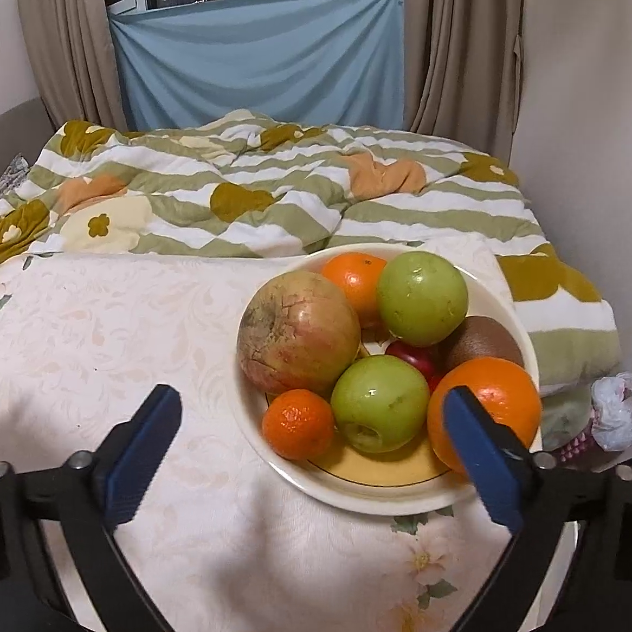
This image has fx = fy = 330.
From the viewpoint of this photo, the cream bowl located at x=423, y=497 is 14 centimeters away.
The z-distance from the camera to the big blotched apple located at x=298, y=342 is 16 centimeters.
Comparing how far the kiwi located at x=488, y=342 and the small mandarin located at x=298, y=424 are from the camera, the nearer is the small mandarin.
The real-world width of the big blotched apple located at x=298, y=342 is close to 7 centimeters.
